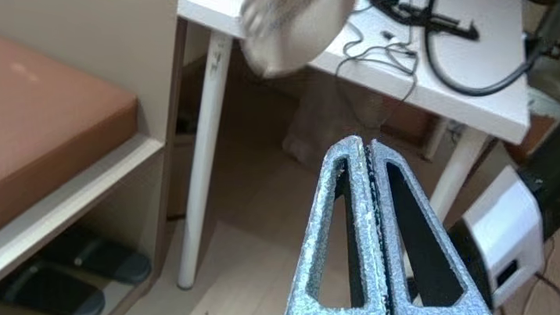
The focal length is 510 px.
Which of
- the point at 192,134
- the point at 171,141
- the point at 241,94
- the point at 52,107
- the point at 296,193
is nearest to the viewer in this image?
the point at 52,107

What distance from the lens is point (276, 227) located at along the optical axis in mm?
1512

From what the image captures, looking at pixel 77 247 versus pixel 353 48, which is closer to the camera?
pixel 353 48

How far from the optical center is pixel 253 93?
2.092 m

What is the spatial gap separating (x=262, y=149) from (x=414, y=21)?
3.068 feet

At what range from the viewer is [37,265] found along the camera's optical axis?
3.674 ft

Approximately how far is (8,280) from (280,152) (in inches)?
38.16

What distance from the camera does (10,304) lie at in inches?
41.26

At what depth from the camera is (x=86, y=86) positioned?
948 mm

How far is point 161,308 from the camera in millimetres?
1204

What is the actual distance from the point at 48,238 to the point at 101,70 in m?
0.350

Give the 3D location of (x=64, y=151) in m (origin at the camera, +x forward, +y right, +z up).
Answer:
(0.824, -0.338, 0.009)

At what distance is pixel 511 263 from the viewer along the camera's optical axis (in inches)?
20.78

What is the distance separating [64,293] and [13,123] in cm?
42.9

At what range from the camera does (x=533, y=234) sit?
0.528 m

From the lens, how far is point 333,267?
1.463 meters

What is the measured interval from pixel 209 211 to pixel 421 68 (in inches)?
34.43

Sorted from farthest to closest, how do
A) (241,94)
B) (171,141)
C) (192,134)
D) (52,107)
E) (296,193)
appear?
(241,94) → (296,193) → (192,134) → (171,141) → (52,107)

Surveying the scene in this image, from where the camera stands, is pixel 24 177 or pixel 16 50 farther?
pixel 16 50

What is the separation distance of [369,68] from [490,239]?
1.096 ft

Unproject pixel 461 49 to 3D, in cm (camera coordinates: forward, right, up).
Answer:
(92.1, 33.6, 19.9)

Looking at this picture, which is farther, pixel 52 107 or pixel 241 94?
pixel 241 94

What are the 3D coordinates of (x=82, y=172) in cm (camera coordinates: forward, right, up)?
(88.8, -33.4, -2.7)
